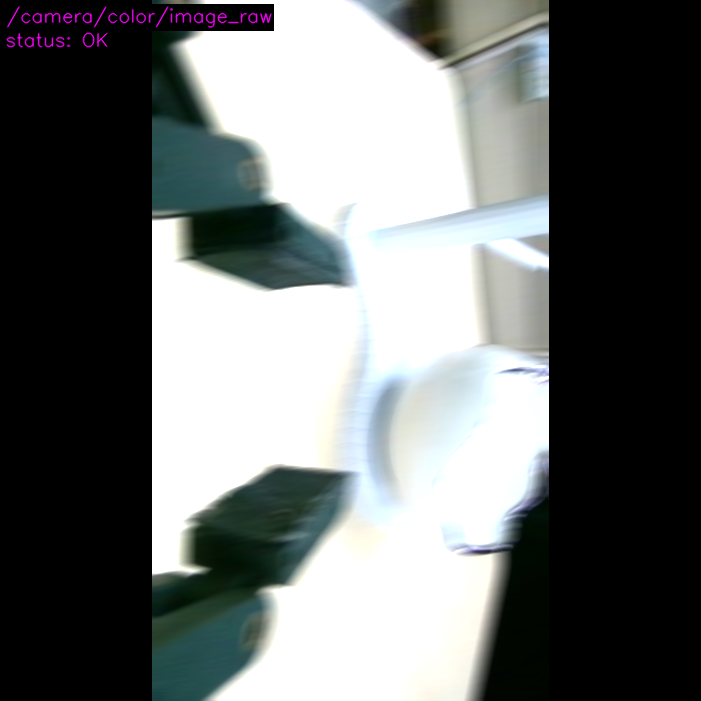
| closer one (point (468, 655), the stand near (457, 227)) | stand near (457, 227) |
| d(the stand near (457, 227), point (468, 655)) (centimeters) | 59.6 |
